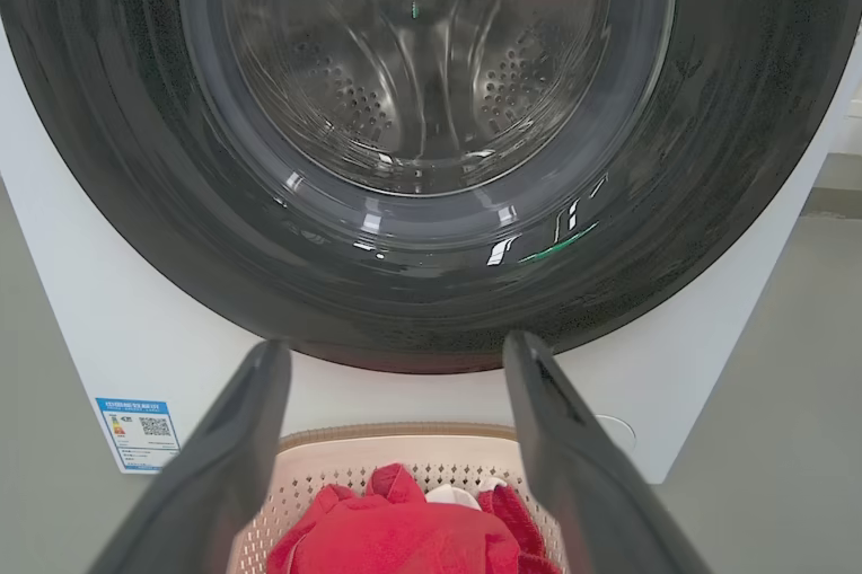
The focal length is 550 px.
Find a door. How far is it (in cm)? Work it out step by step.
Pixel: (765, 87)
Endpoints: (36, 117), (823, 117)
Size in pixels = 823 − 36 = 787 px
Real size ≈ 45.0 cm
Distance from the camera = focal length × real size ÷ size in pixels = 550 × 45.0 ÷ 787 = 31.4 cm
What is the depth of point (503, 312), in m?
0.387
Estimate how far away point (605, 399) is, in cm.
48.8
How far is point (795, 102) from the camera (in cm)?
30.3
